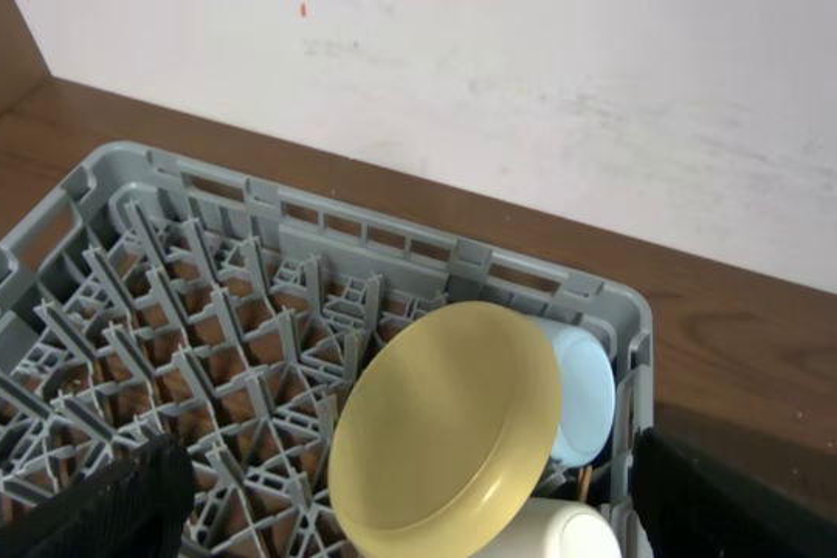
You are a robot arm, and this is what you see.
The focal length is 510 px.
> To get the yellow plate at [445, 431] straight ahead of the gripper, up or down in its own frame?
Down
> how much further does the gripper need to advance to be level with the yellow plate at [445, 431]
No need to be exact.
Roughly 156 millimetres
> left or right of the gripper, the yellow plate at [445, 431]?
Right
